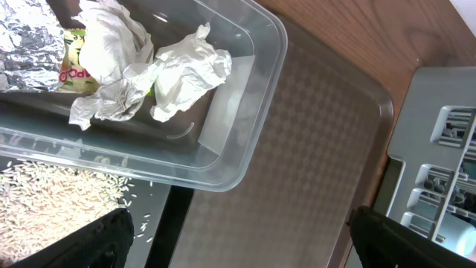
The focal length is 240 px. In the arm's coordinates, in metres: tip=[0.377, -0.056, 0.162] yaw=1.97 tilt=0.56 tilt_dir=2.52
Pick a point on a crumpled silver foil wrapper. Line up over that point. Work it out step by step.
Crumpled silver foil wrapper: pixel (30, 37)
Where the gripper would land: (177, 160)
Gap right in the image ≈ -0.088 m
Gap up in the image ≈ 0.088 m
Image right, in the arm's axes = (cos(yaw), sin(yaw)) = (cos(1.97), sin(1.97)) = (-0.389, 0.921)
Image up, in the arm's axes = (-sin(yaw), cos(yaw)) = (-0.921, -0.389)
Move = gap right × image right + gap up × image up = -0.088 × (-0.389, 0.921) + 0.088 × (-0.921, -0.389) = (-0.047, -0.115) m
Goal = tip + move = (0.377, -0.056) + (-0.047, -0.115) = (0.330, -0.171) m
Length of the move = √((-0.047)² + (-0.115)²) = 0.124 m
Lined up already (within 0.02 m)? 0.124 ≥ 0.02, so no
